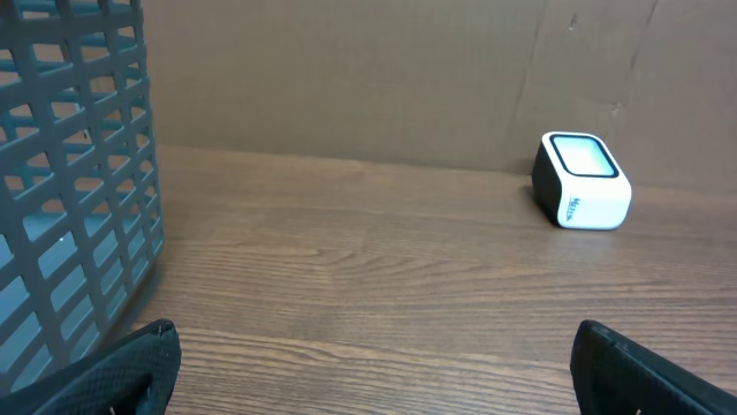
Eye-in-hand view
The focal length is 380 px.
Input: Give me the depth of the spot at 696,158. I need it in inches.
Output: 22.9 inches
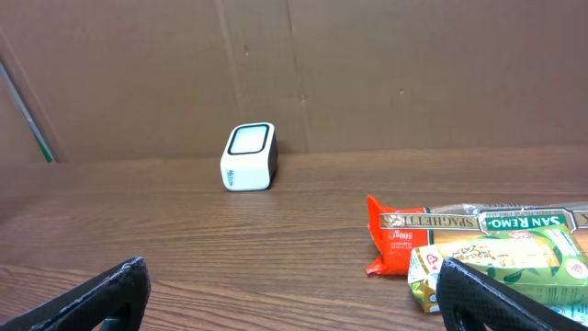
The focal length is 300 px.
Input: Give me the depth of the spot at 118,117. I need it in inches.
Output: 30.7 inches
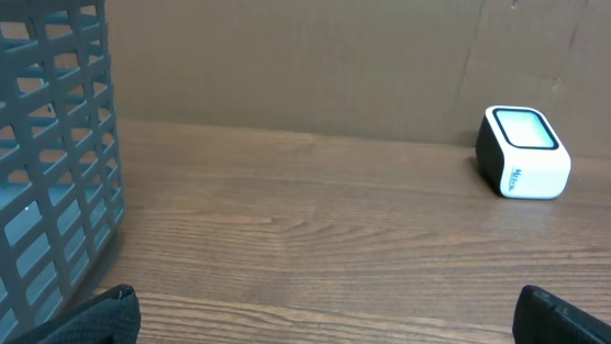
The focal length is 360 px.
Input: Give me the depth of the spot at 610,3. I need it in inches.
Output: 19.1 inches
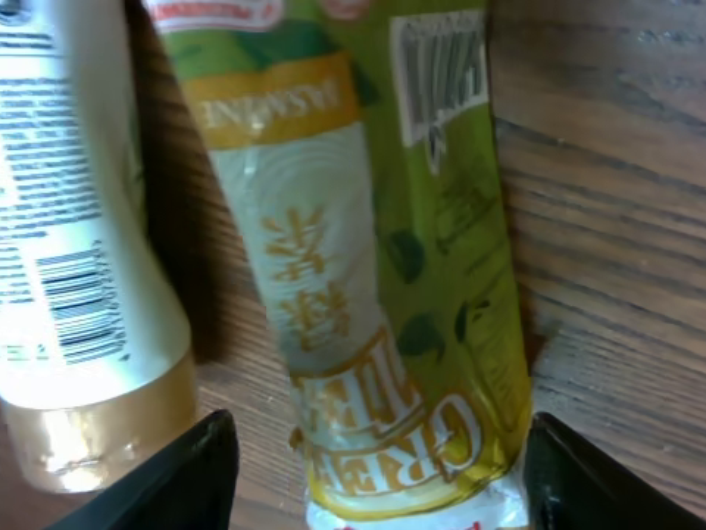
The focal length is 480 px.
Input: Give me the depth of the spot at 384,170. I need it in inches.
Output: 2.7 inches
